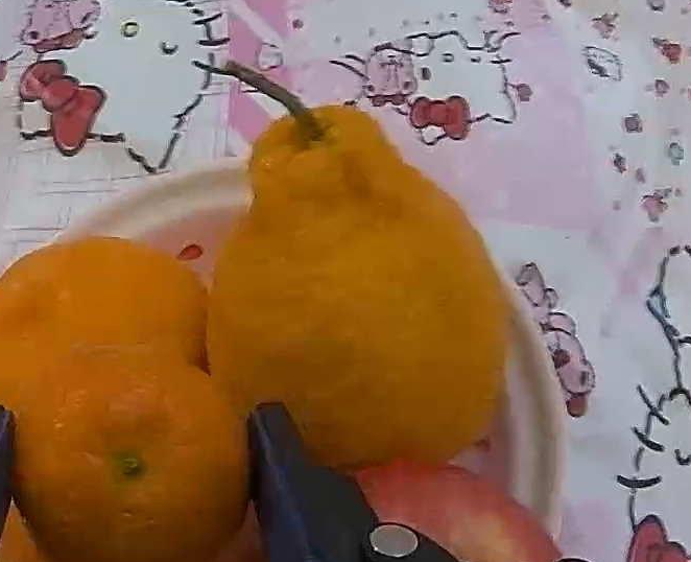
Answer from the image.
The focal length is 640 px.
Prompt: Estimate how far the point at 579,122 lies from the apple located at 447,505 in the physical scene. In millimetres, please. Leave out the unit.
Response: 167

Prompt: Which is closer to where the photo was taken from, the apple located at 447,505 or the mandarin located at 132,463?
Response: mandarin

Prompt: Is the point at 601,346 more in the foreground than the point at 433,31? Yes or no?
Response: yes

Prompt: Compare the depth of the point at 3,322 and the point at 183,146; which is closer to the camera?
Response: point at 3,322

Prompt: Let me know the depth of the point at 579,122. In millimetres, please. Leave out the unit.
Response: 235

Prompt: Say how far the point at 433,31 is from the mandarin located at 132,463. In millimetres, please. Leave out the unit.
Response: 221

